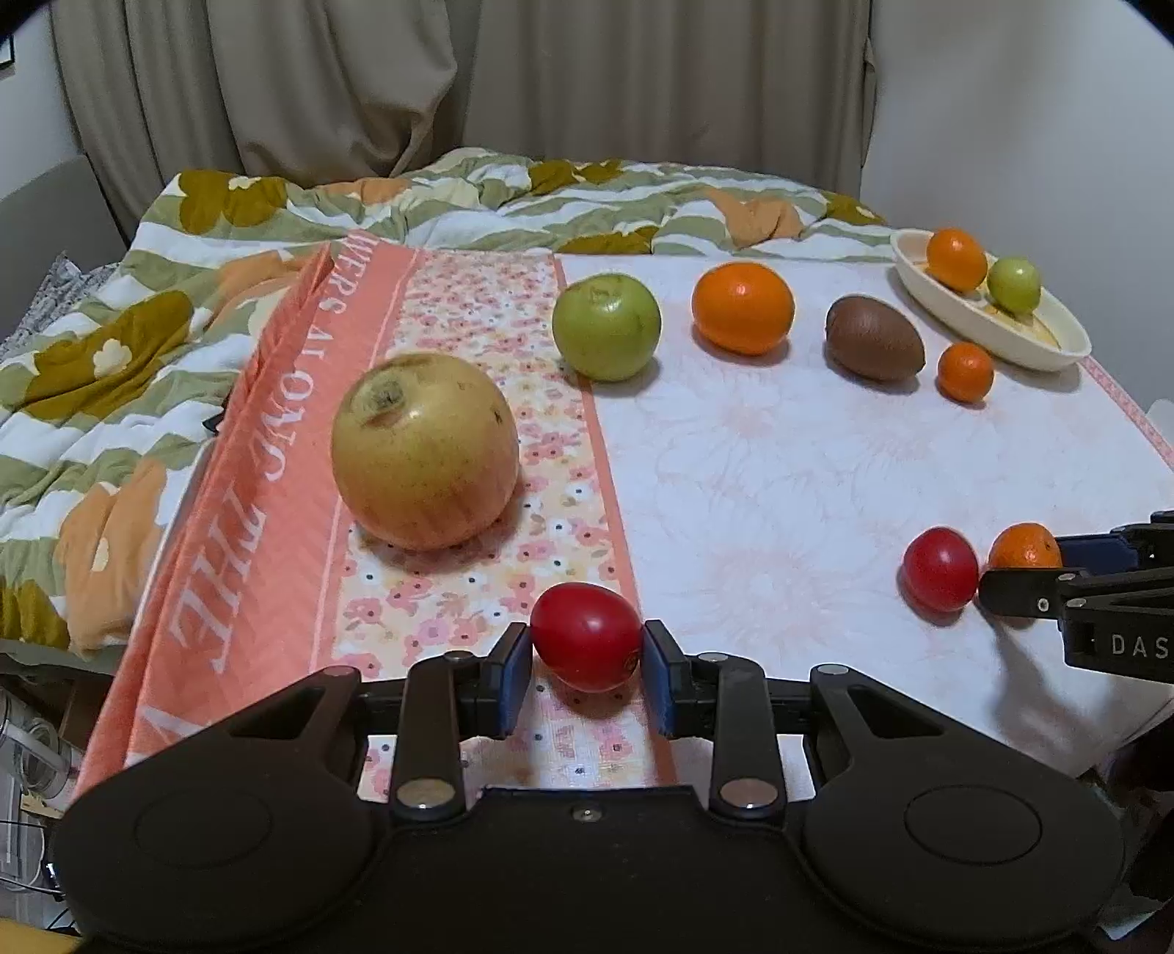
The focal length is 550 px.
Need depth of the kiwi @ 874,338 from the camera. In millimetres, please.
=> Maybe 255 millimetres.
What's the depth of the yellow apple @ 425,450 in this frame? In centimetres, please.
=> About 16.5 centimetres.
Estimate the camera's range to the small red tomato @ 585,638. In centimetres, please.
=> The depth is 13.9 centimetres.
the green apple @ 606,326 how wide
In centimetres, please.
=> Approximately 5.1 centimetres.
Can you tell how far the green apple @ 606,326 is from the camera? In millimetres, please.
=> The green apple @ 606,326 sits about 238 millimetres away.
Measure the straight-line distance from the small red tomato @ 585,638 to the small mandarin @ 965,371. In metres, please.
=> Straight line: 0.275 metres.
